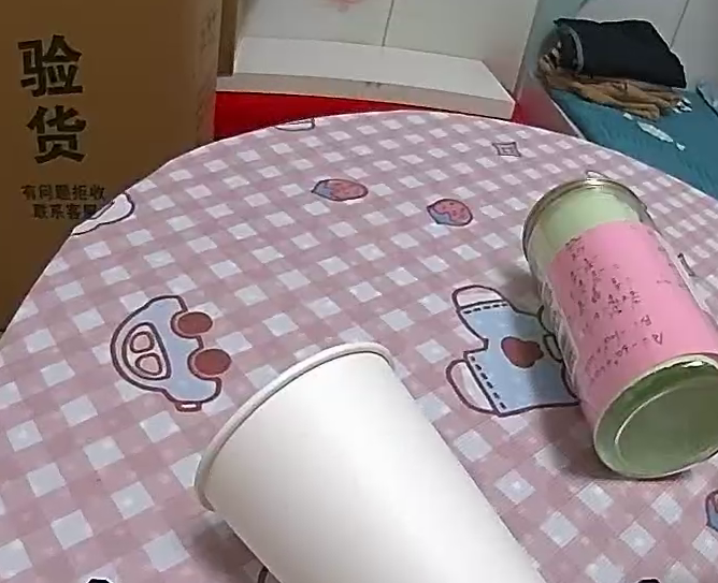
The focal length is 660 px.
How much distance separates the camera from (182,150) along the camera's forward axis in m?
1.022

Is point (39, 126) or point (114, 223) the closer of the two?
point (114, 223)

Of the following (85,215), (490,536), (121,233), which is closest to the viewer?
(490,536)

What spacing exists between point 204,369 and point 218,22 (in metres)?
1.018

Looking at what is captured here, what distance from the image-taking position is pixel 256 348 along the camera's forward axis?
27.3cm

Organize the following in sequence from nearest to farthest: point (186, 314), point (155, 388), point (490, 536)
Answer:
point (490, 536) < point (155, 388) < point (186, 314)

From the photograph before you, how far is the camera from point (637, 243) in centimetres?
26.2

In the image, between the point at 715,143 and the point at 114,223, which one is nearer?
the point at 114,223

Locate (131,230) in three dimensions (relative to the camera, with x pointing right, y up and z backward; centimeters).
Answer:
(-11.7, 3.5, -33.0)

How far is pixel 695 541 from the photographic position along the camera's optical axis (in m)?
0.223

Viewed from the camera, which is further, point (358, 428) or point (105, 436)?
point (105, 436)

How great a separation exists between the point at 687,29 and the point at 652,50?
1.081 ft

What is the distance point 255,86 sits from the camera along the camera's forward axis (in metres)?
1.357

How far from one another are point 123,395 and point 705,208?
1.445 ft

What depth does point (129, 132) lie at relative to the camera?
3.230ft

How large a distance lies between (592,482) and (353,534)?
5.17 inches

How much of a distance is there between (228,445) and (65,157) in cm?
97.8

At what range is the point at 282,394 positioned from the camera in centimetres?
16.5

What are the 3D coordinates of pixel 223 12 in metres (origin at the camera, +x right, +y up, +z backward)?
(-0.270, 0.570, -1.230)

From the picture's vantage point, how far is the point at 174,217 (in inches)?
13.50

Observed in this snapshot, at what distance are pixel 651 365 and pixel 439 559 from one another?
0.113 meters

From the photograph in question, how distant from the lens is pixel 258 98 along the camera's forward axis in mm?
1326

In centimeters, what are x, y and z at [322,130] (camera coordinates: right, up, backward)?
(-2.5, 11.2, -44.8)
